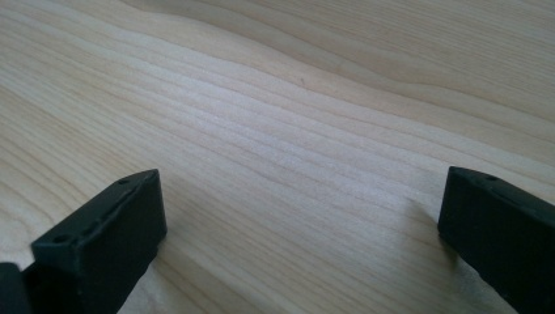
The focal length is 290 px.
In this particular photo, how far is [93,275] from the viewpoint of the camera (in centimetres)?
5.4

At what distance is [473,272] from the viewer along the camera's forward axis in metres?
0.089

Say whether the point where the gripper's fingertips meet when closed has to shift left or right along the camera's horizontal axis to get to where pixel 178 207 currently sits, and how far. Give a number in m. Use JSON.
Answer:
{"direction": "left", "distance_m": 0.043}

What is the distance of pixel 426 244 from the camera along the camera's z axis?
9.3cm

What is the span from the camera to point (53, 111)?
0.117 metres

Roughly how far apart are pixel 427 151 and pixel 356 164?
29mm

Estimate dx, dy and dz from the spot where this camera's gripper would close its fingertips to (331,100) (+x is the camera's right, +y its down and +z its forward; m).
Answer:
(0.014, -0.030, 0.008)

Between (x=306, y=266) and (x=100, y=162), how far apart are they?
0.084 m

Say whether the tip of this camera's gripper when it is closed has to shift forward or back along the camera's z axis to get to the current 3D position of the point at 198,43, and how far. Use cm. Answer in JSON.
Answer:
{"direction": "forward", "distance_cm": 2.3}

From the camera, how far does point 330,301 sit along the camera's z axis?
8.6cm

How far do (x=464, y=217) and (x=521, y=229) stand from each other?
0.58 inches

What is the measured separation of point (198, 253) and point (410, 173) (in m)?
0.080

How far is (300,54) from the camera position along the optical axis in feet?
0.434

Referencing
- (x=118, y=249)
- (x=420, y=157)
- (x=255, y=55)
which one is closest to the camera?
(x=118, y=249)

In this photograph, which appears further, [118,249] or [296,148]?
[296,148]

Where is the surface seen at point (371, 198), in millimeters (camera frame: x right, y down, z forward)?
(33, 15, 101)

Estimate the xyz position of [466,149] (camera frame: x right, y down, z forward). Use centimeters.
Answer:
(7.3, -0.3, 10.9)

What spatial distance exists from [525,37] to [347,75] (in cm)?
9.3

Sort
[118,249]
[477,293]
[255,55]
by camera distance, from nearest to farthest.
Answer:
[118,249]
[477,293]
[255,55]

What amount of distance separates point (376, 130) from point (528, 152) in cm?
5.8

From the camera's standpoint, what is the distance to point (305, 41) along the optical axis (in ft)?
0.447

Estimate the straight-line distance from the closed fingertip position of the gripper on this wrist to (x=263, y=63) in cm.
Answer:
5.4

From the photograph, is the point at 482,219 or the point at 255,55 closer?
the point at 482,219

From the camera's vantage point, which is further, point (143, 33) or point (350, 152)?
point (143, 33)

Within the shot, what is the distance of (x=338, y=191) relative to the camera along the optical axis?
0.333 feet

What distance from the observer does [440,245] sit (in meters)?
0.093

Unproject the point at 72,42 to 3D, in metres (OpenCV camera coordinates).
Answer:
(-0.098, -0.055, 0.136)
